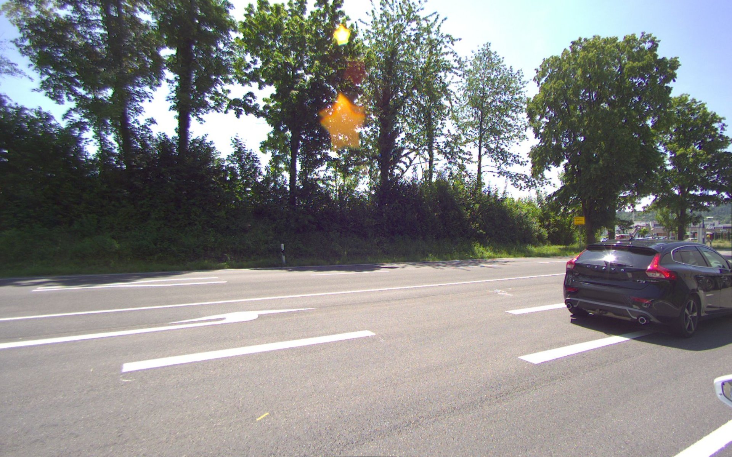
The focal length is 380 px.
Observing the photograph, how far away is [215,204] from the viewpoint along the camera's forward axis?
62.7 ft

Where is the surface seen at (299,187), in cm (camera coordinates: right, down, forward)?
(-400, -244, 2158)

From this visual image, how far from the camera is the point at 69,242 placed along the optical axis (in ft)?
48.2

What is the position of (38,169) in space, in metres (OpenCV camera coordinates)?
(-13.31, -2.41, 15.13)

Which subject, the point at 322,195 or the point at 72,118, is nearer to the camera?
the point at 72,118

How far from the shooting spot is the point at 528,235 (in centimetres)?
3229

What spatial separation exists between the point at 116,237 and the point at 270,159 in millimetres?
9334

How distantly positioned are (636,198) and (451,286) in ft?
180

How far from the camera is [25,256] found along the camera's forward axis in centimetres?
1364

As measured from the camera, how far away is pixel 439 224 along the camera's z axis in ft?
85.4

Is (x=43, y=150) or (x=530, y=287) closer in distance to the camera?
(x=530, y=287)

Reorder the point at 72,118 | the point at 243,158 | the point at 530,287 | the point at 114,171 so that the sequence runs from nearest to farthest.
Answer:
the point at 530,287
the point at 72,118
the point at 114,171
the point at 243,158

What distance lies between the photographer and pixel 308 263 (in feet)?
52.6

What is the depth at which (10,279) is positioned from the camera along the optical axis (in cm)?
991

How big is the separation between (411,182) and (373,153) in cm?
344

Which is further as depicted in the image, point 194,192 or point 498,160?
point 498,160

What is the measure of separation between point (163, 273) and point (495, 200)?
82.5 ft

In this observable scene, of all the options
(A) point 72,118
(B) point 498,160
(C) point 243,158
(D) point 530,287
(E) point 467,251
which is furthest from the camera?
(B) point 498,160

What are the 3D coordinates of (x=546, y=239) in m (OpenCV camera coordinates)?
(17.52, 0.76, 36.90)

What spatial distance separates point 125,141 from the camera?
17667 millimetres

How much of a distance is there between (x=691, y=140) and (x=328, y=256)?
50.6 m

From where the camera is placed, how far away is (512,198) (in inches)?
1332

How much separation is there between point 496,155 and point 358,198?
13254 millimetres
